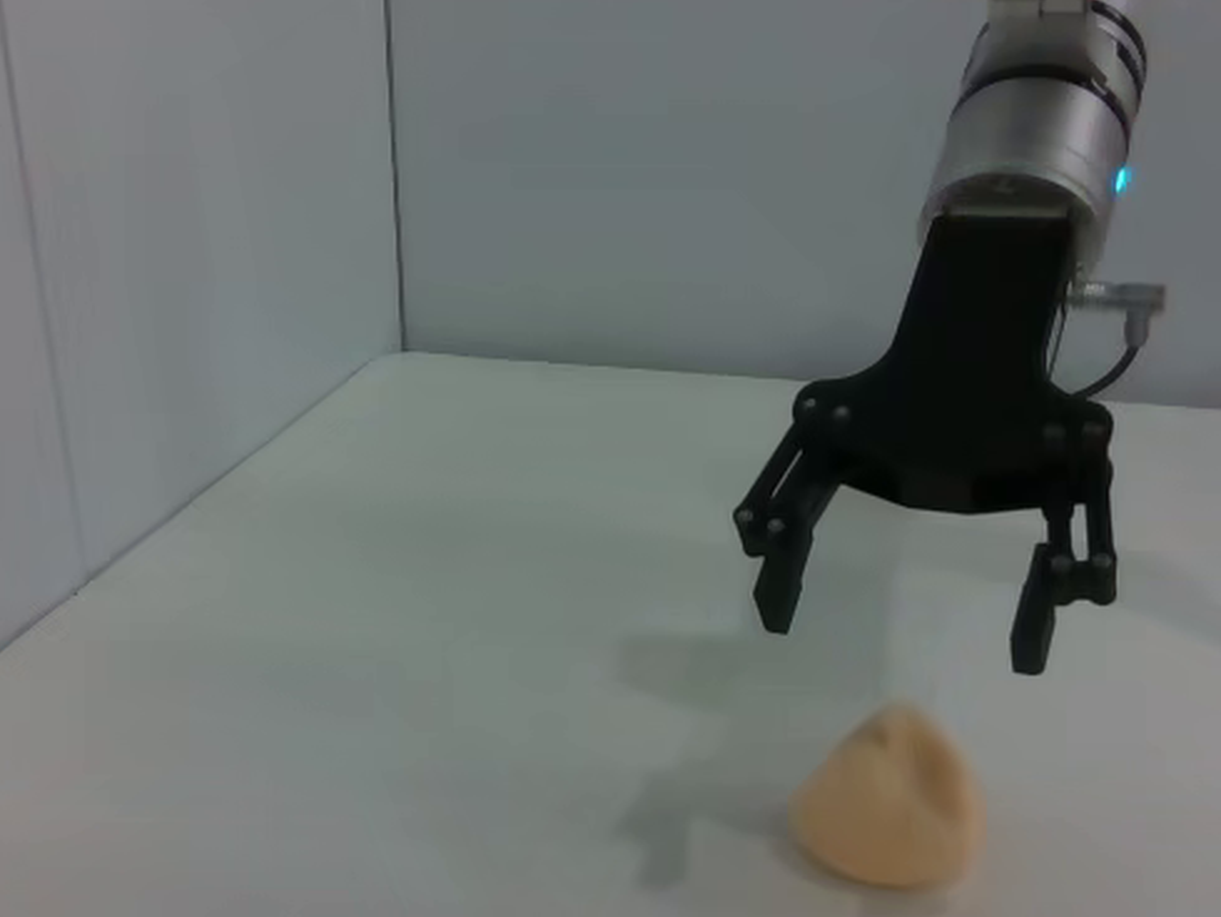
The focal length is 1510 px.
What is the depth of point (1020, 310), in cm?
45.6
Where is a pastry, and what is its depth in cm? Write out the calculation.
Position in the image: (888, 803)
Edges: (831, 750), (960, 879)
Size in the image = sqrt((960 - 831)^2 + (879 - 750)^2) = 182 px
True size ≈ 5.6 cm
Distance = focal length * true size / size in the image = 1510 * 5.6 / 182 = 46.5 cm
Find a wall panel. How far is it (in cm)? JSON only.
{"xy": [13, 337], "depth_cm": 61.3}
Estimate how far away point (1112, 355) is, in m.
0.898
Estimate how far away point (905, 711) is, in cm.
49.6
